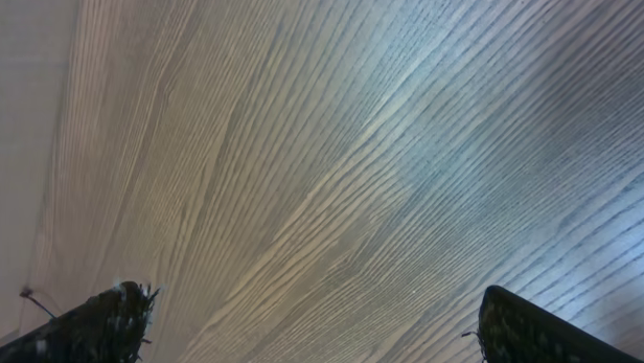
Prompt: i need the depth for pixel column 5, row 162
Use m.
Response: Estimated at 0.526m.

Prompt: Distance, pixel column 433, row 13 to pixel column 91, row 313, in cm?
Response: approx 27.2cm

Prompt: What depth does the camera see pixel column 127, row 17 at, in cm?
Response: 37.9cm or so.

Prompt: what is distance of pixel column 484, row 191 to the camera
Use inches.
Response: 10.9in.

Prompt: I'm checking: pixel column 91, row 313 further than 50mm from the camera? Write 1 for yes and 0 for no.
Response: 1

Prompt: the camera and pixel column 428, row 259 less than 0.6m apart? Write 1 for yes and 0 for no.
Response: 1

